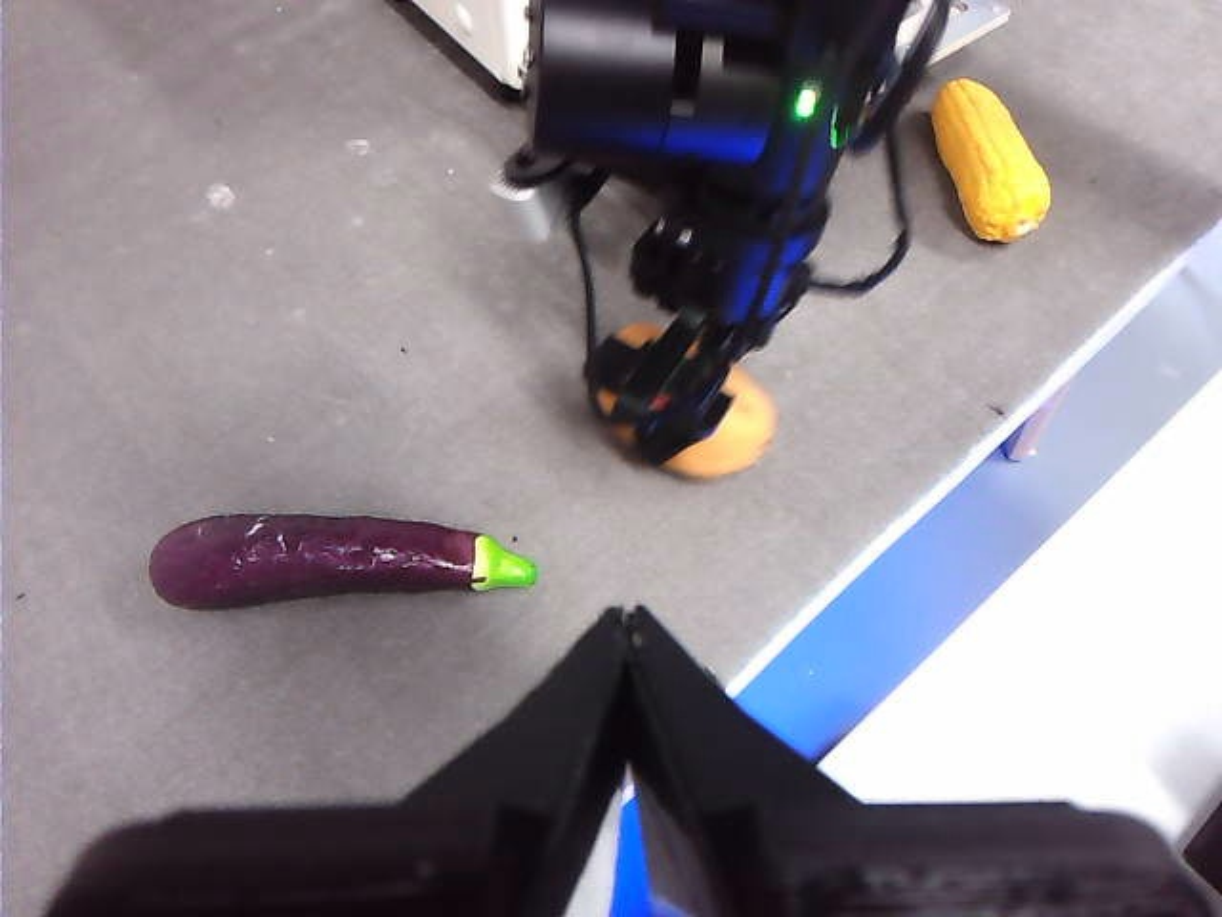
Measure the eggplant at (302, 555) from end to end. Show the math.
True span ≈ 15.1 cm
Edges: (149, 567), (495, 542)
Span in pixels = √((495 - 149)² + (567 - 542)²) = 347 px
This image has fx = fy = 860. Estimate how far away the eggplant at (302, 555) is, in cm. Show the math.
Distance from the camera = focal length · true span / span in pixels = 860 · 15.1 / 347 = 37.4 cm
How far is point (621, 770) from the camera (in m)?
0.113
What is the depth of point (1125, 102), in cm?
59.1
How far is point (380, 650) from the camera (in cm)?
40.1
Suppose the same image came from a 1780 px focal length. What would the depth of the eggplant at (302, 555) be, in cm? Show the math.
Distance from the camera = focal length · true span / span in pixels = 1780 · 15.1 / 347 = 77.5 cm
